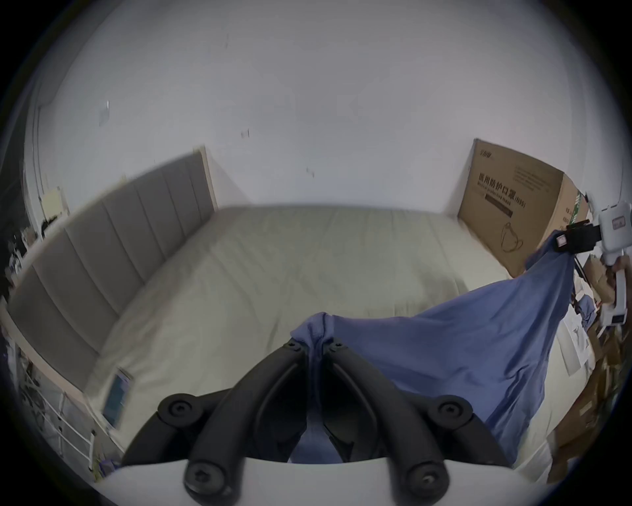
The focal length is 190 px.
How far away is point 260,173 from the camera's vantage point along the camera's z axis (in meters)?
0.915

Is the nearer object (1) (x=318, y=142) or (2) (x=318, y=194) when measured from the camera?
(1) (x=318, y=142)

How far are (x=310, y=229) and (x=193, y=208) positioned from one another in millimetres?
604

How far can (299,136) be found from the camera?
2.613 ft

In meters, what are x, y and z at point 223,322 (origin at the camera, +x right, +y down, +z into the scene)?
(-0.231, 0.171, 0.407)

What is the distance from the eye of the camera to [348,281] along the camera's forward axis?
524 millimetres

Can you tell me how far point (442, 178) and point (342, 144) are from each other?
23.44 inches

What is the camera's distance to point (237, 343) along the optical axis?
366 mm

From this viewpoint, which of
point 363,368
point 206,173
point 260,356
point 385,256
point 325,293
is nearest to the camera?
point 363,368

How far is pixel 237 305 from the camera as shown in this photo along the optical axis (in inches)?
17.80

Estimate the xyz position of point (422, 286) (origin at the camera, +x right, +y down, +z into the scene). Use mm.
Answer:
(314, 96, 495)

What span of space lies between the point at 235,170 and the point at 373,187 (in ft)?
2.478

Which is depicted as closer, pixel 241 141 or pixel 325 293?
pixel 325 293

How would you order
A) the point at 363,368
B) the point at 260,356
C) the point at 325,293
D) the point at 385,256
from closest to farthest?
1. the point at 363,368
2. the point at 260,356
3. the point at 325,293
4. the point at 385,256

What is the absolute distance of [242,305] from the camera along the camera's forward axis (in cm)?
45.4

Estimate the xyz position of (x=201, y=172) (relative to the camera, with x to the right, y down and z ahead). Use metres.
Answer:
(-0.614, -0.435, 0.818)

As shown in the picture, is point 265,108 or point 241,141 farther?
point 241,141

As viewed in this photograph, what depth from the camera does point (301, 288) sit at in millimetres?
502

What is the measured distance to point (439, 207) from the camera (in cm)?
94.1

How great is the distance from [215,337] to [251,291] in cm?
16.2

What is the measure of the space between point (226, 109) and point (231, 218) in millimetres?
588

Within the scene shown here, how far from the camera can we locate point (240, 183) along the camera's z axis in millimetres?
951

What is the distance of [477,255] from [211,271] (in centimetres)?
104.9
